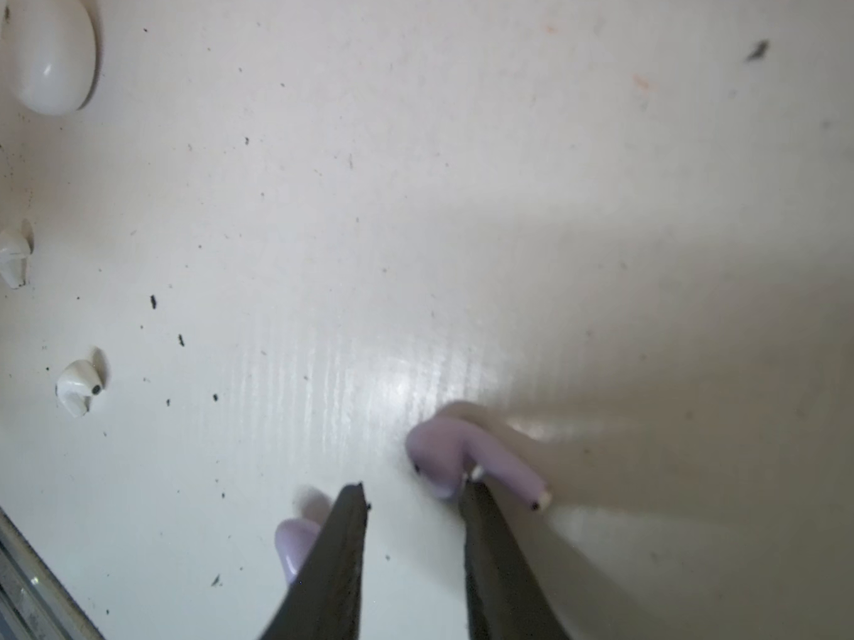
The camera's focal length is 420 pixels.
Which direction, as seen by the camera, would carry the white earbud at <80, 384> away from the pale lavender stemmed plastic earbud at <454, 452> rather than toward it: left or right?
left
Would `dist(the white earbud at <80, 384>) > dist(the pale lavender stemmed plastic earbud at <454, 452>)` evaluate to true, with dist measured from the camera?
yes
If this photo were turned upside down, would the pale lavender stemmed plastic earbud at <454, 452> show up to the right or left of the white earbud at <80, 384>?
left
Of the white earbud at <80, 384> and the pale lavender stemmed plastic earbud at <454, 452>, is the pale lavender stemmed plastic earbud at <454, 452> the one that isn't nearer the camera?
no
